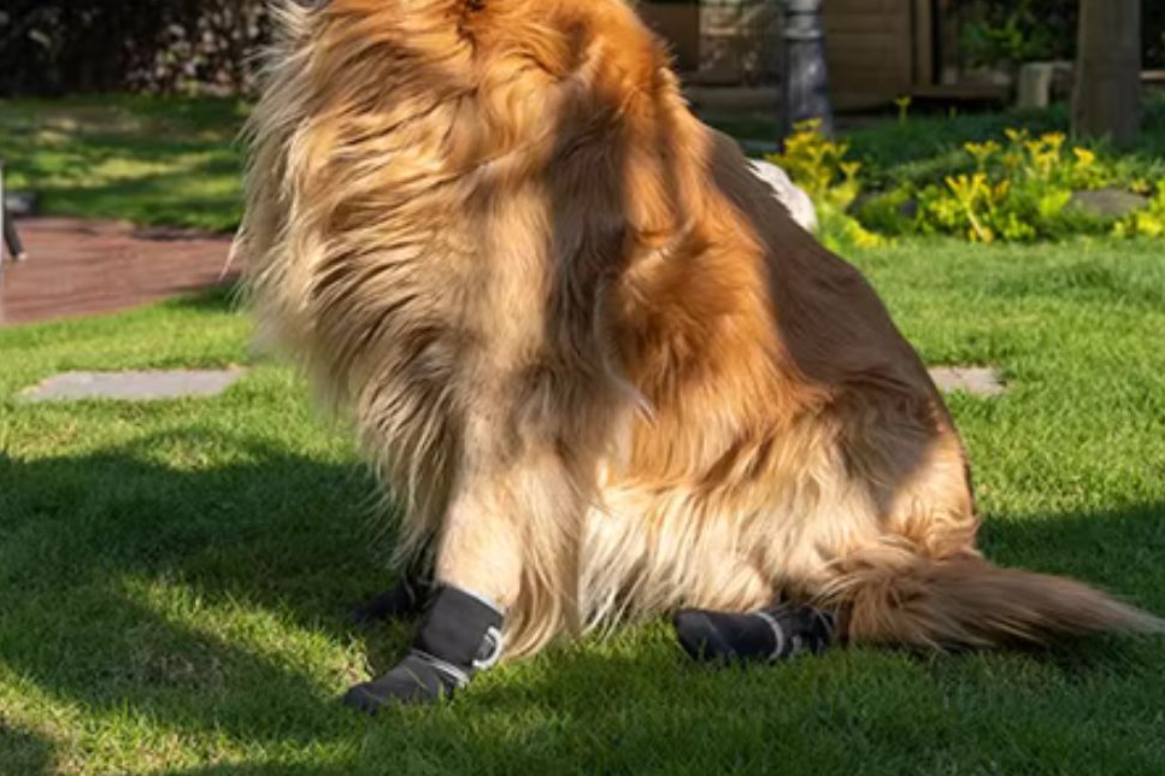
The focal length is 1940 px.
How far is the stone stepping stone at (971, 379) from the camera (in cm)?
585.2
